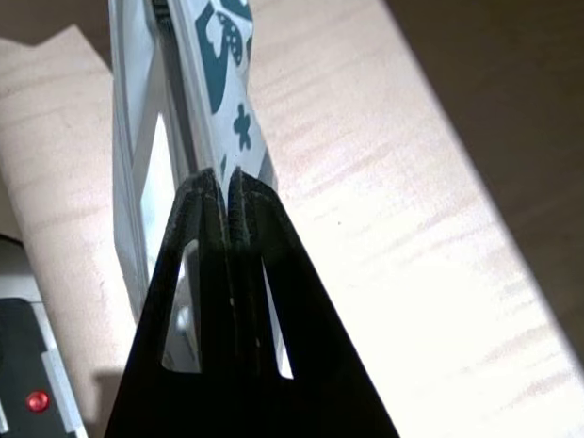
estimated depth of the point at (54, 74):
28.3 cm
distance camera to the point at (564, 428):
27.9 cm
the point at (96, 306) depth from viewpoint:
26.2 cm
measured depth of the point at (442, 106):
30.8 cm
